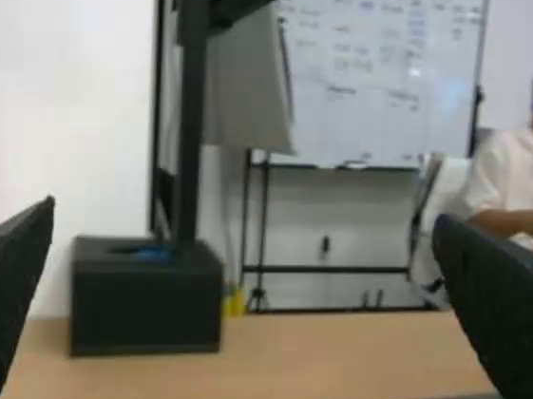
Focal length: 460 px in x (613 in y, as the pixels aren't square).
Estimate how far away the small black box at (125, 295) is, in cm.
60.1
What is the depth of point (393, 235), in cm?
320.9
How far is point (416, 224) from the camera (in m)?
2.204
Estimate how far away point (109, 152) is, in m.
0.691
